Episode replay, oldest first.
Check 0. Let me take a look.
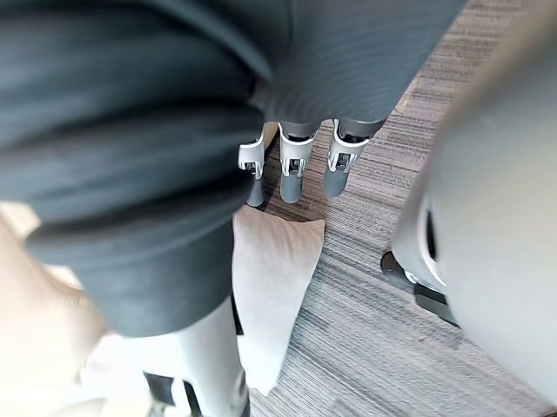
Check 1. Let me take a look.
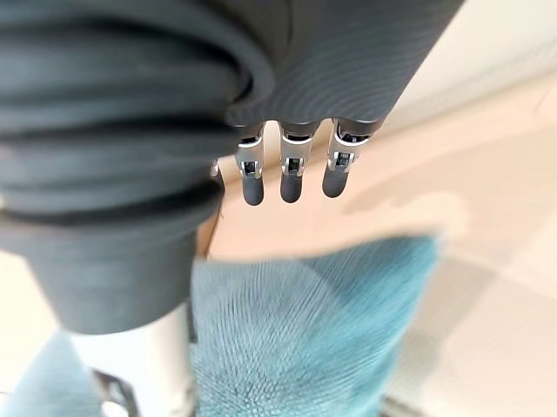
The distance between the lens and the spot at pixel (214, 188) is 0.062 m.
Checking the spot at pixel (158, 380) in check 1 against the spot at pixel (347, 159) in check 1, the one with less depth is the spot at pixel (158, 380) in check 1.
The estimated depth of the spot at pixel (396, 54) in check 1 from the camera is 0.062 m.
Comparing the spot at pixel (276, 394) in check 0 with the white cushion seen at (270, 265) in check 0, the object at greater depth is the spot at pixel (276, 394) in check 0.
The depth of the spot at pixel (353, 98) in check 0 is 0.082 m.
